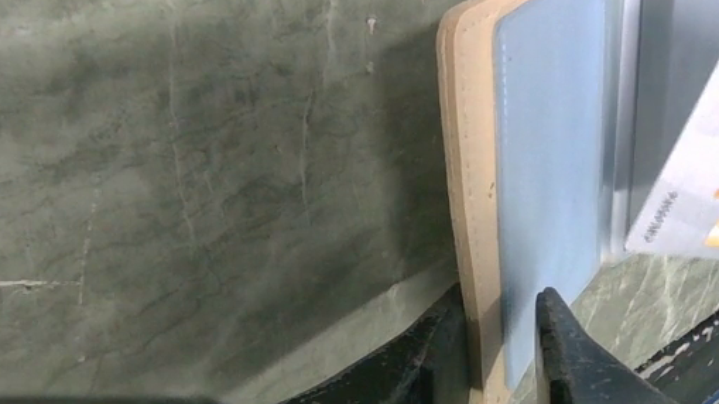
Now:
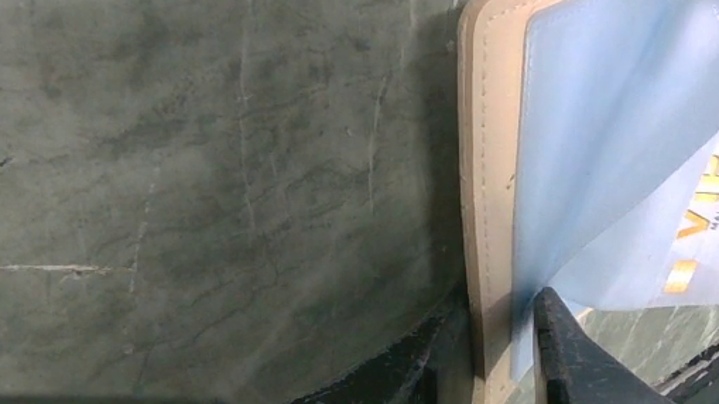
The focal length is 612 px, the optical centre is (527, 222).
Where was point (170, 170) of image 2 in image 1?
[109, 190]
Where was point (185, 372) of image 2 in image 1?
[138, 377]
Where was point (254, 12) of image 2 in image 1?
[179, 45]
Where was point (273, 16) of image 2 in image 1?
[197, 48]
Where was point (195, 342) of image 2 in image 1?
[145, 349]
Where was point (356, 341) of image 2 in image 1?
[304, 344]
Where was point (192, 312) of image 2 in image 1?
[141, 321]
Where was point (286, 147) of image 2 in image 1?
[219, 166]
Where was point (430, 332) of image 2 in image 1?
on the gripper
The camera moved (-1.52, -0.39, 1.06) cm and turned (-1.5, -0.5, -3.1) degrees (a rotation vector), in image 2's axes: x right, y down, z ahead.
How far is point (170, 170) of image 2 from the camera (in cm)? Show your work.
Match in image 1: (109, 190)
Lens distortion: small
Corrected for the turn = (109, 190) rotated by (1.5, 0.5, 3.1) degrees = (119, 152)
Shift in x = 119 − 170 = -51 px
Pixels from centre = 119 − 527 = -408 px
Depth = (focal length × move right − pixels from centre × move ahead) / shift = (612 × (-1.52) − (-408) × 1.06) / (-51) = (-930.24 − (-432.48)) / (-51) = -497.76 / (-51) = 9.8 cm
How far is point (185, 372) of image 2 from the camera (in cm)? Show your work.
Match in image 1: (138, 377)
Lens distortion: small
Corrected for the turn = (138, 377) rotated by (1.5, 0.5, 3.1) degrees = (140, 338)
Shift in x = 140 − 185 = -45 px
Pixels from centre = 140 − 527 = -387 px
Depth = (focal length × move right − pixels from centre × move ahead) / shift = (612 × (-1.52) − (-387) × 1.06) / (-45) = (-930.24 − (-410.22)) / (-45) = -520.02 / (-45) = 11.6 cm
